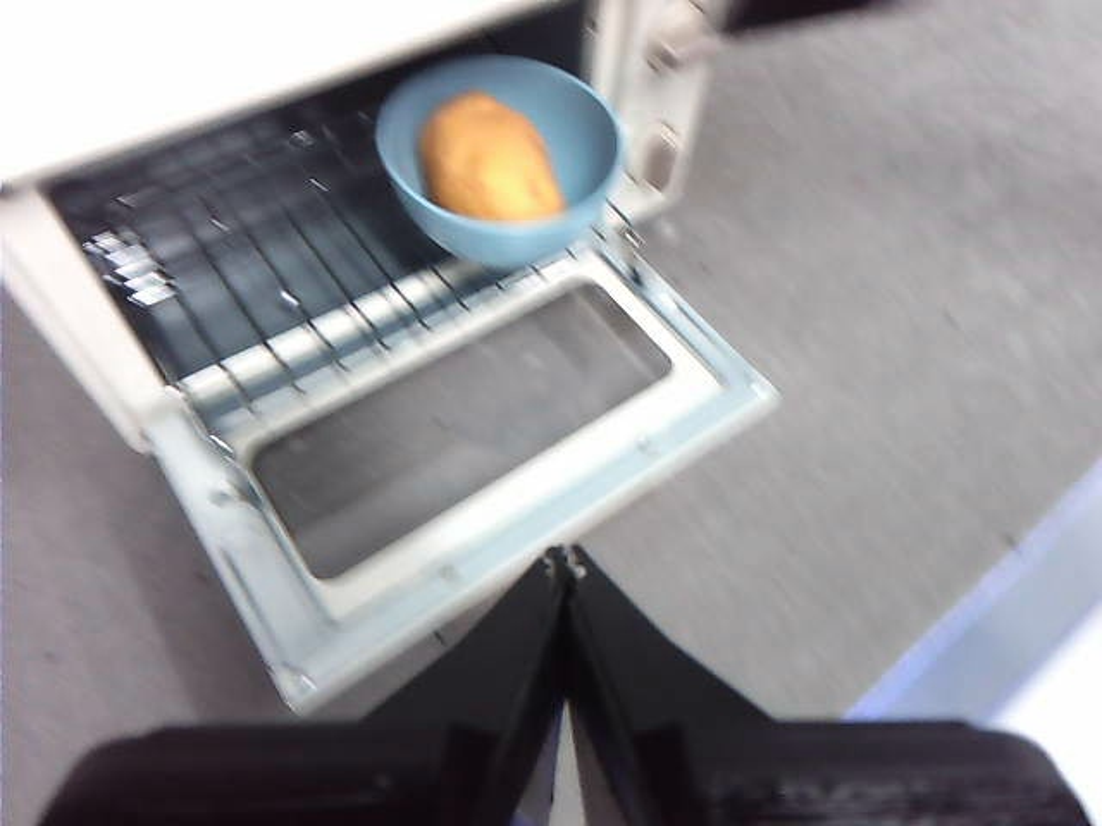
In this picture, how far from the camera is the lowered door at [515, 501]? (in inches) 15
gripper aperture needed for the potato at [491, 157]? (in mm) 66
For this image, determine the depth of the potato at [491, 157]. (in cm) 39
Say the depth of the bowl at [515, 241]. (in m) 0.38
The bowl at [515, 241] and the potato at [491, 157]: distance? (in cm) 5
